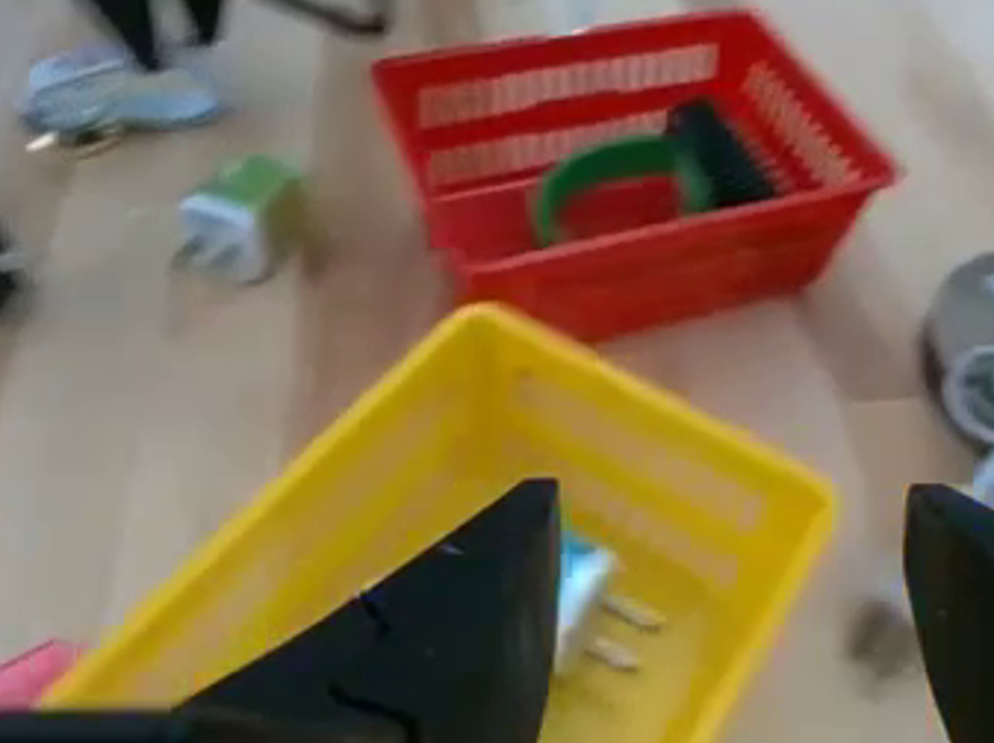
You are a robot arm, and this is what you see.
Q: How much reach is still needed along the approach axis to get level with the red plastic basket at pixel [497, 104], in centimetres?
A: 27.0 cm.
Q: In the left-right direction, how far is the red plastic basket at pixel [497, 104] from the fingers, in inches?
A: 2.6 in to the left.
